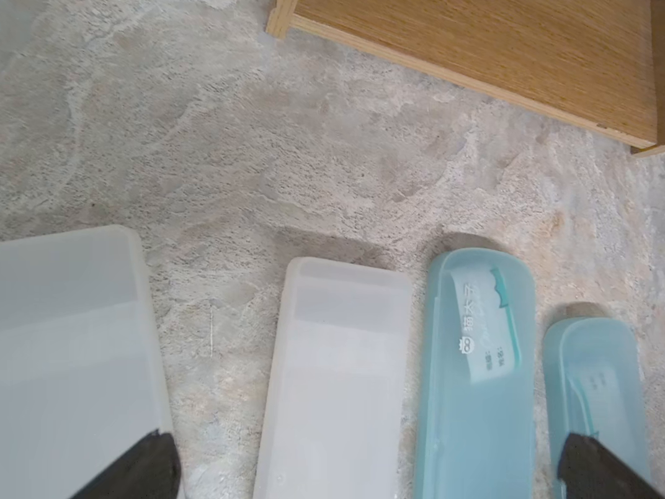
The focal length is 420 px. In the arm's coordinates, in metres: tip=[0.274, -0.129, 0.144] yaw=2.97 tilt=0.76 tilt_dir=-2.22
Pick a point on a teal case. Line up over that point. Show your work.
Teal case: pixel (476, 437)
Where the gripper would land: (272, 367)
Gap right in the picture ~ 0.118 m
Gap up in the picture ~ -0.043 m
Picture right, in the arm's axes = (cos(yaw), sin(yaw)) = (cos(2.97), sin(2.97)) = (-0.985, 0.171)
Picture up, in the arm's axes = (-sin(yaw), cos(yaw)) = (-0.171, -0.985)
Move = gap right * picture right + gap up * picture up = 0.118 * (-0.985, 0.171) + (-0.043) * (-0.171, -0.985) = (-0.109, 0.063) m
Target = tip + move = (0.274, -0.129) + (-0.109, 0.063) = (0.165, -0.066) m
Length of the move = sqrt((-0.109)**2 + 0.063**2) = 0.126 m
Lined up before moving (within 0.02 m)? 0.126 >= 0.02, so no
